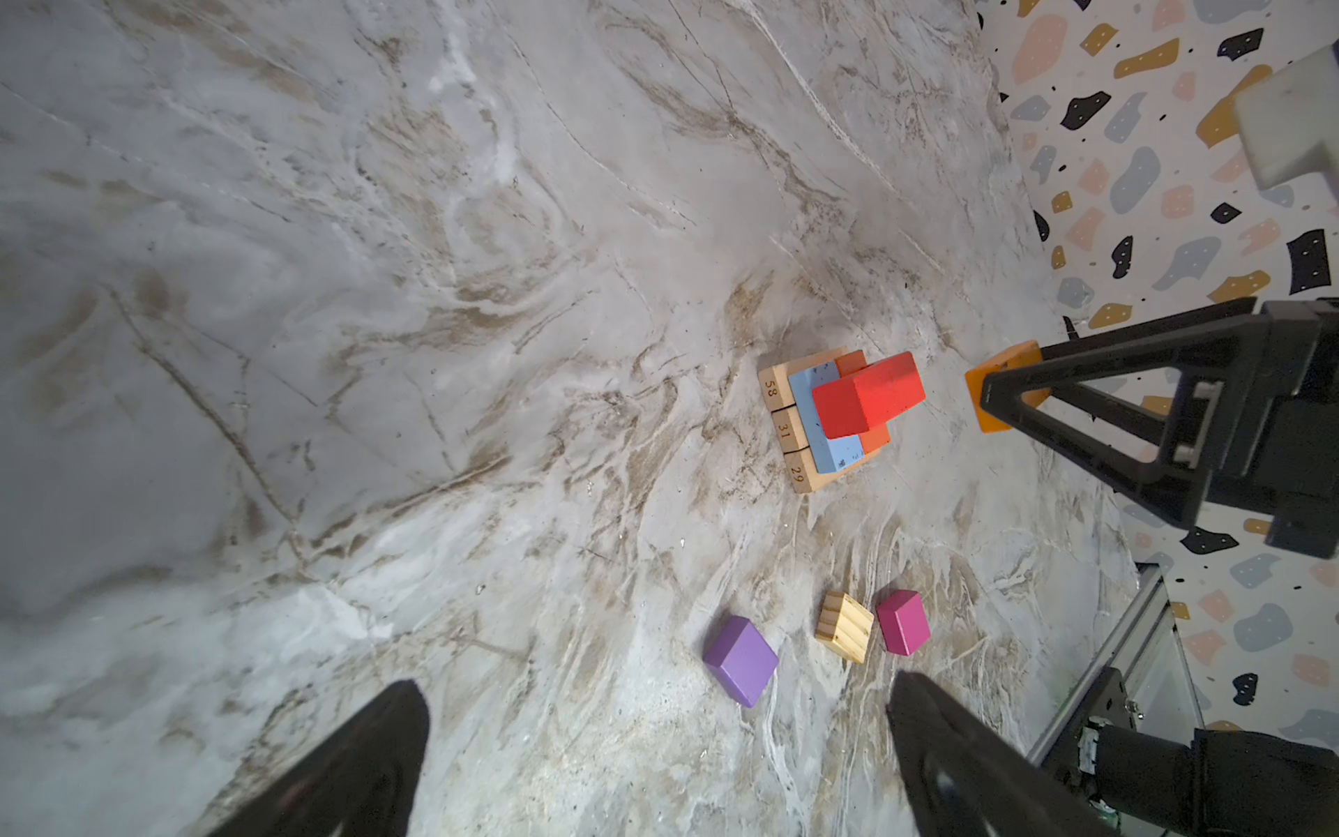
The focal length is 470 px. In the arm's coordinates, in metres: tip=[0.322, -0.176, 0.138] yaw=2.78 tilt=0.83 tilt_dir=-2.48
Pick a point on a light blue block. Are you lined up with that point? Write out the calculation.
Light blue block: pixel (840, 455)
Going straight down, the gripper lands at: (509, 625)
Gap right in the picture ≈ 0.182 m
Gap up in the picture ≈ 0.081 m
Picture right, in the arm's axes = (cos(yaw), sin(yaw)) = (cos(2.78), sin(2.78)) = (-0.935, 0.354)
Picture up, in the arm's axes = (-sin(yaw), cos(yaw)) = (-0.354, -0.935)
Move = gap right × picture right + gap up × picture up = 0.182 × (-0.935, 0.354) + 0.081 × (-0.354, -0.935) = (-0.199, -0.011) m
New position = tip + move = (0.322, -0.176) + (-0.199, -0.011) = (0.123, -0.187) m
Distance to move = √((-0.199)² + (-0.011)²) = 0.199 m
Lined up (within 0.02 m)? 0.199 ≥ 0.02, so no
